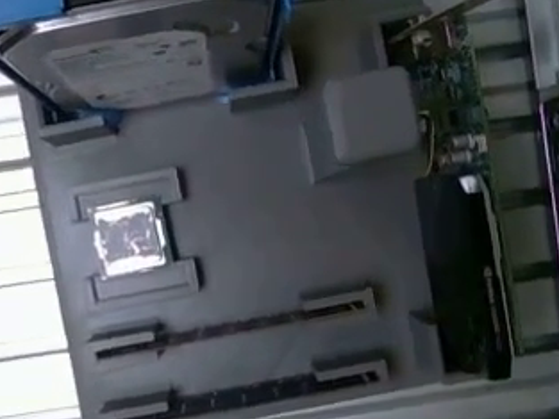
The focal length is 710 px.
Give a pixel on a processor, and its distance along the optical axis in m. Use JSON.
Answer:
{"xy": [125, 238], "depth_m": 0.351}

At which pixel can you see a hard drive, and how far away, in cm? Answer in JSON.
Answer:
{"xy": [133, 43], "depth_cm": 25.4}

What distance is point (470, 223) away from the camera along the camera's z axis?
0.303 meters

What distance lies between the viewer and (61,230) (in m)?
0.358

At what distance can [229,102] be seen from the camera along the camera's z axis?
339 mm

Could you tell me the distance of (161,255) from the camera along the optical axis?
353mm

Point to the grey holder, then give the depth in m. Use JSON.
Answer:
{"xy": [243, 204], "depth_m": 0.366}

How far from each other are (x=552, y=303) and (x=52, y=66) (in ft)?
0.924

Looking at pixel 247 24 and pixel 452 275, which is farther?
pixel 452 275

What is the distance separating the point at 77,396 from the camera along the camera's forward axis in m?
0.366

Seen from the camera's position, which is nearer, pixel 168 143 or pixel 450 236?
pixel 450 236

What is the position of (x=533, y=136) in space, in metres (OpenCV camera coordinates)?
(0.134, -0.039, 0.385)

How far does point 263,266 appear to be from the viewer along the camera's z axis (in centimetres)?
36.7

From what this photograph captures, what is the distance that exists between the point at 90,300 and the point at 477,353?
0.622 feet

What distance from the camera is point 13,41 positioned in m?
0.226

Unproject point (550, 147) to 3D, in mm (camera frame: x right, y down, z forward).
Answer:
(137, -31, 369)

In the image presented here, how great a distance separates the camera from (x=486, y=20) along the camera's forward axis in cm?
38.4

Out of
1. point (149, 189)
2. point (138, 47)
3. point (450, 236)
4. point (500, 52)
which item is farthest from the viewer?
point (500, 52)

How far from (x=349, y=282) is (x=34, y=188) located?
17.2cm

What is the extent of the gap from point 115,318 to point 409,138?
19.5 cm

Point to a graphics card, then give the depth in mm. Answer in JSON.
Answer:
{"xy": [467, 273], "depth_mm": 310}
